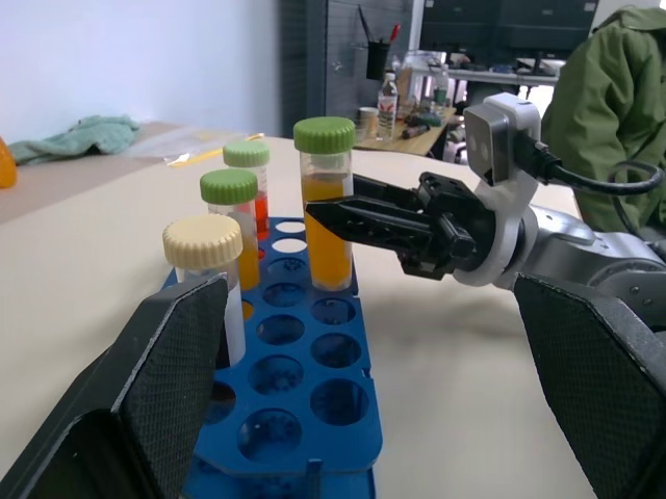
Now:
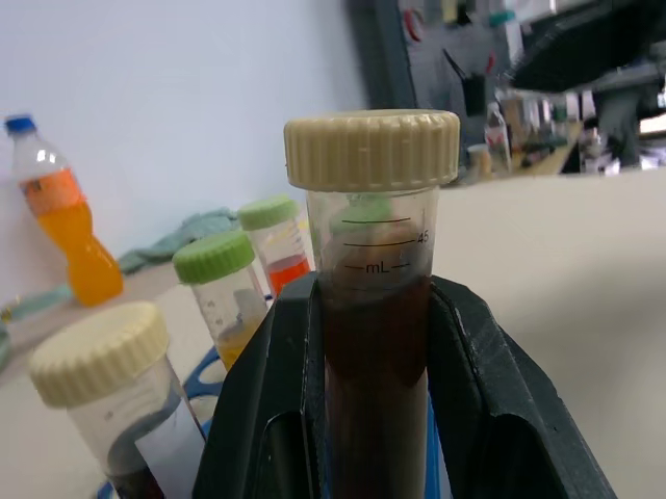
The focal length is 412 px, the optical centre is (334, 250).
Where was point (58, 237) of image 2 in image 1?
out of view
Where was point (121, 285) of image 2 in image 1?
[14, 178]
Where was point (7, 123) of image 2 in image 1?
out of view
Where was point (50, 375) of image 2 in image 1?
[183, 250]
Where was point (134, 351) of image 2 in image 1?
[228, 244]
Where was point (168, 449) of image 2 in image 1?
[228, 303]
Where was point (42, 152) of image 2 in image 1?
out of view
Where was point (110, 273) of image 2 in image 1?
[4, 163]
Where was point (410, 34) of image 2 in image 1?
out of view
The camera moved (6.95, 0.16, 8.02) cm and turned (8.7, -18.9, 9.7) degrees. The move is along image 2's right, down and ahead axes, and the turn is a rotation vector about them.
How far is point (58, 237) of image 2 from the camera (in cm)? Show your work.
Same point in image 1: out of view, so can't triangulate
Depth by eye ≈ 52.2 cm
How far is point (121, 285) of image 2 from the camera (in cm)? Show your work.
Same point in image 1: (14, 178)
Lens distortion: too large to triangulate
Depth by eye ≈ 57.3 cm
